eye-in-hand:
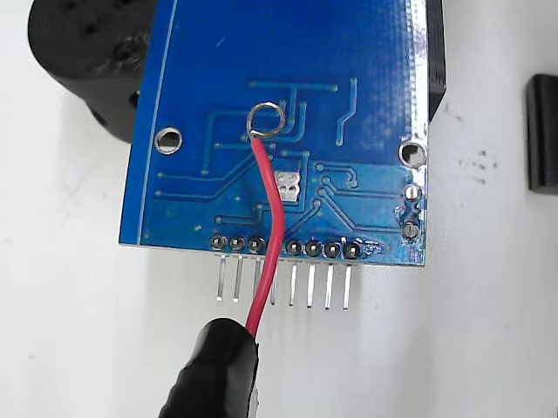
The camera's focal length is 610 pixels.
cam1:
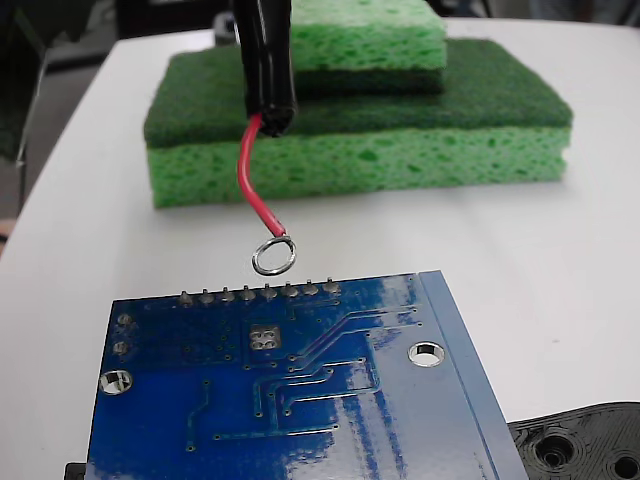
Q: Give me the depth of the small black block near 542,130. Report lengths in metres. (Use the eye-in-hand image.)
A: 0.232 meters
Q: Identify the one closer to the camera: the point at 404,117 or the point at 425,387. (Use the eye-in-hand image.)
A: The point at 404,117
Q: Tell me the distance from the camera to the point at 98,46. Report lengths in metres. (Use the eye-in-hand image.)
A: 0.189 meters
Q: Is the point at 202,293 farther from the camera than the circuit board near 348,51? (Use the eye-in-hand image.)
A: Yep
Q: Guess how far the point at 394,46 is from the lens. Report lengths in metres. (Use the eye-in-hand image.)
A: 0.177 meters
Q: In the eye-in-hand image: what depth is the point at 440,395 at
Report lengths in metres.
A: 0.227 meters
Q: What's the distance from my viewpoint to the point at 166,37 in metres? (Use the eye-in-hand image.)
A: 0.182 meters
